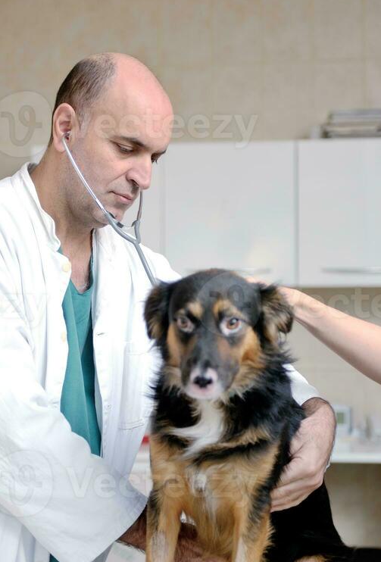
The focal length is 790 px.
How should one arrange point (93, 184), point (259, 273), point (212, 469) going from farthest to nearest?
point (259, 273), point (93, 184), point (212, 469)

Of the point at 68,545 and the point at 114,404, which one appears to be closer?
the point at 68,545

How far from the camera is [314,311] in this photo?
1.41 metres

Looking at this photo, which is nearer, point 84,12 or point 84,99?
point 84,99

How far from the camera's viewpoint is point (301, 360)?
400cm

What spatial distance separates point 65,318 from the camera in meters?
1.50

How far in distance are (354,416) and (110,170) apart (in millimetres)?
2768

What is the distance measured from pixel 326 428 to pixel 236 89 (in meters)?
2.90

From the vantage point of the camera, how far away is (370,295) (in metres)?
3.98

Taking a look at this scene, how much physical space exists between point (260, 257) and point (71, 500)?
246cm

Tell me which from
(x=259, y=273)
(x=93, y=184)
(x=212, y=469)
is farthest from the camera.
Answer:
(x=259, y=273)

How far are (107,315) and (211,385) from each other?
508 mm

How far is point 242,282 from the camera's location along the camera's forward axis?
123 centimetres

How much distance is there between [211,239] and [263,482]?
8.04ft

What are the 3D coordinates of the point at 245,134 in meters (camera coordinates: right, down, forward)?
(0.27, -0.73, 4.00)

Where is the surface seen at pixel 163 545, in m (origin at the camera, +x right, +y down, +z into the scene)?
(-0.04, 0.41, 1.22)

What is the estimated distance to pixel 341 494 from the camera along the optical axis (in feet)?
13.0

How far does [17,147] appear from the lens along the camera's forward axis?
13.6 ft

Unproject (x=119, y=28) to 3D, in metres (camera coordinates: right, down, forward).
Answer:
(-0.36, -1.28, 4.07)

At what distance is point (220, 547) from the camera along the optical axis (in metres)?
1.29

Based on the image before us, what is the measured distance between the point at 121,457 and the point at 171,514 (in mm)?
358

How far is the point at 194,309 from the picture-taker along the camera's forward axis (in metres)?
1.17

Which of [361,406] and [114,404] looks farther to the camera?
[361,406]
